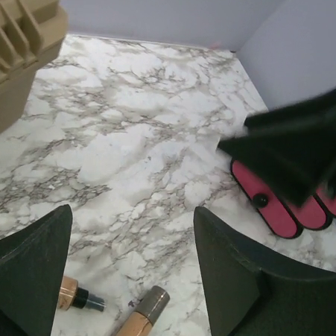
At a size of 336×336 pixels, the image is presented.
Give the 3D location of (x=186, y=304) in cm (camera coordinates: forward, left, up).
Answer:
(43.5, -2.8, -20.6)

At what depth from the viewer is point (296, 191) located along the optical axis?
22.7 cm

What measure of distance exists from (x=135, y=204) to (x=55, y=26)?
0.910 ft

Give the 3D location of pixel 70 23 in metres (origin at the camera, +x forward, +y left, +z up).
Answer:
(0.558, 0.190, 0.281)

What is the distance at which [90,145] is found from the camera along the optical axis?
1.549 ft

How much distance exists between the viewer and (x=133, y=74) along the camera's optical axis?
0.610 meters

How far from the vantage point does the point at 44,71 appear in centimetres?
49.1

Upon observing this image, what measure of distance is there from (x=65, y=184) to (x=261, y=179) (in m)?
0.288

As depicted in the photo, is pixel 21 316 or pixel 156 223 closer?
pixel 21 316

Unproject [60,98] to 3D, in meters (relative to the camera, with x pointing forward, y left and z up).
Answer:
(0.484, 0.182, 0.119)

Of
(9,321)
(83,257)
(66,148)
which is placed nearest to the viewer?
(9,321)

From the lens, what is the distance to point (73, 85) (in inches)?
20.12

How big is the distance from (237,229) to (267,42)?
56.3cm

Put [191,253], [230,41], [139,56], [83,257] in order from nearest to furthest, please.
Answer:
[83,257], [191,253], [139,56], [230,41]

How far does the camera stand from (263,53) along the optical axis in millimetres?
859

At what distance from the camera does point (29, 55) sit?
26.3cm

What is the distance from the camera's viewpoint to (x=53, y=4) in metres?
0.268

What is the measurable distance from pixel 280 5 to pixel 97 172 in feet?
2.269

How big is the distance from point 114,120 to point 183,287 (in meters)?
0.304

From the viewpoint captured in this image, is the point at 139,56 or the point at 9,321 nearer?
the point at 9,321

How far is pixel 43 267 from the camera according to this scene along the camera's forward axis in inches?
4.11

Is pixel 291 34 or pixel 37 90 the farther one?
pixel 291 34

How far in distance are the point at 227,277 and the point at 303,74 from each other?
2.689ft
